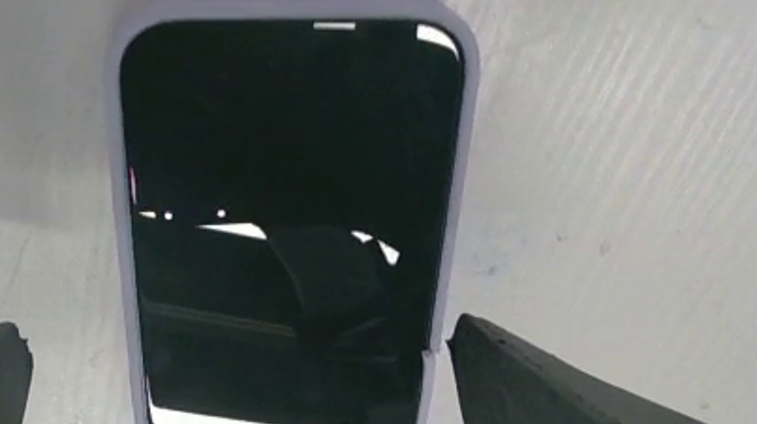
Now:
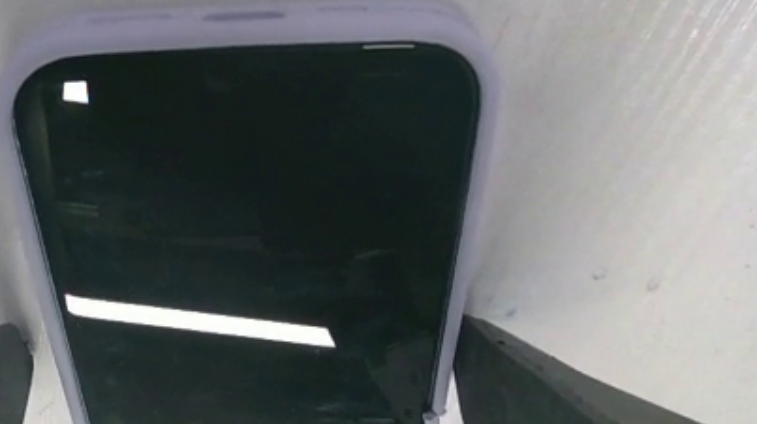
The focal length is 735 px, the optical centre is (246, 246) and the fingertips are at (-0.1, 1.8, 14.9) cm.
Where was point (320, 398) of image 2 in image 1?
[336, 336]
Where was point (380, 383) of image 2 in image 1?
[386, 325]
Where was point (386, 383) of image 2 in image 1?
[391, 325]
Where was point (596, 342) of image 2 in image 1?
[563, 300]
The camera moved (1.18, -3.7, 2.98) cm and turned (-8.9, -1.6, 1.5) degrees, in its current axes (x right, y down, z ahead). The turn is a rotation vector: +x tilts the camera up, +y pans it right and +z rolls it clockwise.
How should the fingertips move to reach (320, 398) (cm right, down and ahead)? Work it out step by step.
Match in image 1: (336, 336)
Lens distortion: small
With the camera's turn undone = (336, 336) rotated by (8.9, 1.6, -1.5) degrees = (357, 219)
Shift in y = 219 - 398 = -179 px
Pixels from centre = 219 - 246 = -27 px
Depth = (focal length * move down - pixels from centre * move ahead) / shift = (735 * (-3.7) - (-27) * 2.98) / (-179) = (-2719.5 - (-80.46)) / (-179) = -2639.04 / (-179) = 14.7 cm
Right of the camera = (x - centre x) * depth / focal length = (320 - 246) * 14.7 / 735 = 1.5 cm
Down from the camera = (y - centre y) * depth / focal length = (398 - 246) * 14.7 / 735 = 3.0 cm
Offset = (right, down, depth) - fingertips = (1.5, 3.0, 14.7) - (-0.1, 1.8, 14.9) = (1.6, 1.2, -0.2) cm
If I closed now, would that point be between the fingertips? yes
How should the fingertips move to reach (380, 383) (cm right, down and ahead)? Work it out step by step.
Match in image 1: (386, 325)
Lens distortion: small
With the camera's turn undone = (386, 325) rotated by (8.9, 1.6, -1.5) degrees = (407, 207)
Shift in y = 207 - 383 = -176 px
Pixels from centre = 207 - 246 = -39 px
Depth = (focal length * move down - pixels from centre * move ahead) / shift = (735 * (-3.7) - (-39) * 2.98) / (-176) = (-2719.5 - (-116.22)) / (-176) = -2603.28 / (-176) = 14.8 cm
Right of the camera = (x - centre x) * depth / focal length = (380 - 246) * 14.8 / 735 = 2.7 cm
Down from the camera = (y - centre y) * depth / focal length = (383 - 246) * 14.8 / 735 = 2.8 cm
Offset = (right, down, depth) - fingertips = (2.7, 2.8, 14.8) - (-0.1, 1.8, 14.9) = (2.8, 1.0, -0.1) cm
If I closed now, would that point be between the fingertips? maybe
